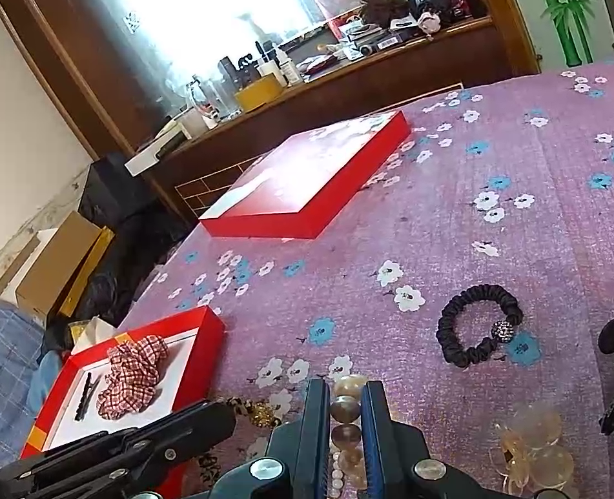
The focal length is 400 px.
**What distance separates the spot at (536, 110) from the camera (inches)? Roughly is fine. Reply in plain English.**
The spot at (536, 110) lies at roughly 16 inches from the camera.

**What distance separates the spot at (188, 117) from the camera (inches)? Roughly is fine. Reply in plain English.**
The spot at (188, 117) lies at roughly 40 inches from the camera.

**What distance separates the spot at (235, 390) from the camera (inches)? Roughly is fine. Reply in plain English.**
The spot at (235, 390) lies at roughly 12 inches from the camera.

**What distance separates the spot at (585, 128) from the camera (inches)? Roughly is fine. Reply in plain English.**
The spot at (585, 128) lies at roughly 13 inches from the camera.

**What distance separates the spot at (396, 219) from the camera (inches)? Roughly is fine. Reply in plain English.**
The spot at (396, 219) lies at roughly 14 inches from the camera.

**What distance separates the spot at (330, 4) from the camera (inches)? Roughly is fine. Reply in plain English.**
The spot at (330, 4) lies at roughly 34 inches from the camera.

